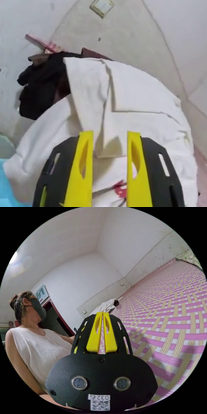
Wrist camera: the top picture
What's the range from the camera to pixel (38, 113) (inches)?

Pixel (38, 113) sits about 11.2 in away.

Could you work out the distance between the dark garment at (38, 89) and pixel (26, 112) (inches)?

Approximately 2.5 in.

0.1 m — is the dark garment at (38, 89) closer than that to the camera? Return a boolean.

False

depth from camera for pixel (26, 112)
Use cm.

That's 29.4 cm.

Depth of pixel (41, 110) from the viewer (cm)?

I'd estimate 27.9 cm.

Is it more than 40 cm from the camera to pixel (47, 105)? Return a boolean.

False

